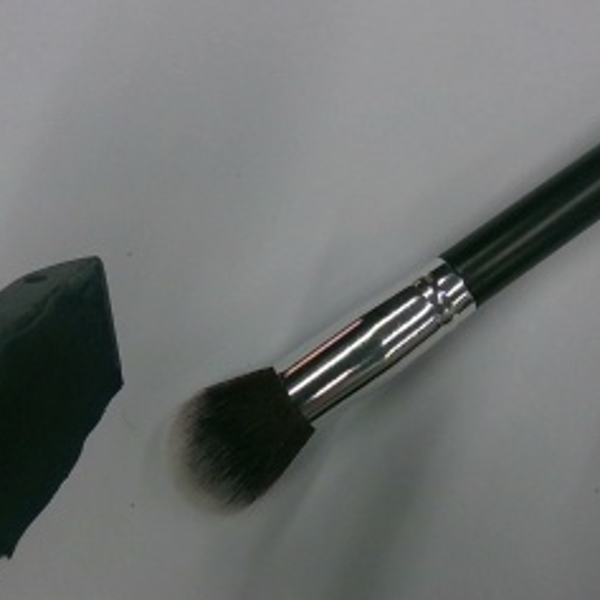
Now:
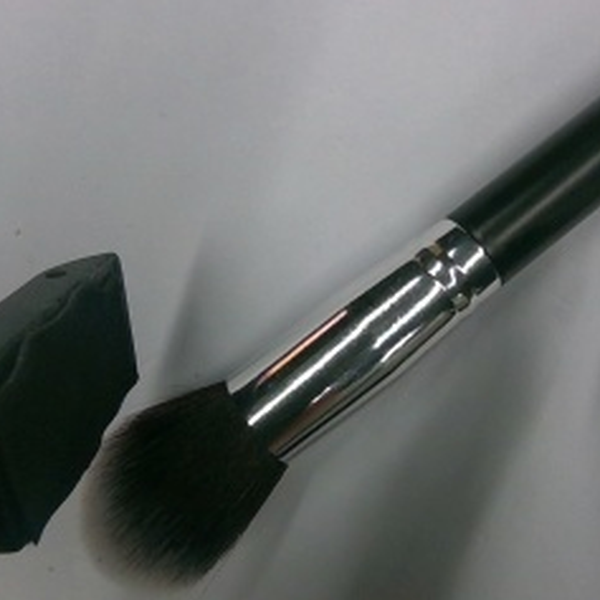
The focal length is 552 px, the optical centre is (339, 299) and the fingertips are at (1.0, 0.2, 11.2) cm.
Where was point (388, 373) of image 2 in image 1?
[390, 365]
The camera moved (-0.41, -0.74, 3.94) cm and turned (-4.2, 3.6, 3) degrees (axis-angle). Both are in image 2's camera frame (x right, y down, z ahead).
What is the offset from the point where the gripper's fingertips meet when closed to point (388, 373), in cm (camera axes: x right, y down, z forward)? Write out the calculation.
Same point in image 1: (390, 365)
Lens distortion: small
With the camera's turn undone = (390, 365) rotated by (4.2, -3.6, -3) degrees = (357, 322)
Shift in y = 322 − 373 = -51 px
Pixels from centre = 322 − 299 = 23 px
Depth = (focal length × move down − pixels from centre × move ahead) / shift = (552 × (-0.74) − 23 × 3.94) / (-51) = (-408.48 − 90.62) / (-51) = -499.1 / (-51) = 9.8 cm
Right of the camera = (x − centre x) × depth / focal length = (388 − 339) × 9.8 / 552 = 0.9 cm
Down from the camera = (y − centre y) × depth / focal length = (373 − 299) × 9.8 / 552 = 1.3 cm
From the fingertips = (right, down, depth) − fingertips = (0.9, 1.3, 9.8) − (1.0, 0.2, 11.2) = (-0.1, 1.1, -1.4) cm
Between the fingers? yes
